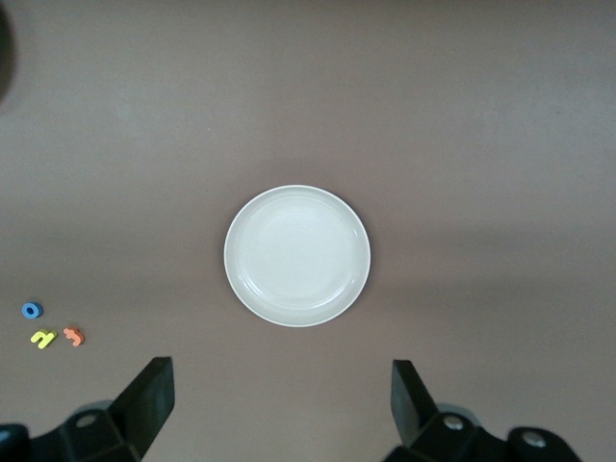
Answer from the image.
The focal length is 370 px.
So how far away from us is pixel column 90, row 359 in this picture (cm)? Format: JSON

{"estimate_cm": 57.5}

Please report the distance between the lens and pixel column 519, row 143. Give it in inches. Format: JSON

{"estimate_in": 19.2}

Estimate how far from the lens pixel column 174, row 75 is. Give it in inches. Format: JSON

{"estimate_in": 19.3}

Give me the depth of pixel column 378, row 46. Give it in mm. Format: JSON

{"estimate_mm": 473}

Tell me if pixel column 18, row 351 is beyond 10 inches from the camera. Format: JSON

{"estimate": true}

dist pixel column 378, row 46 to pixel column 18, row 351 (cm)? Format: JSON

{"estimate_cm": 69.7}

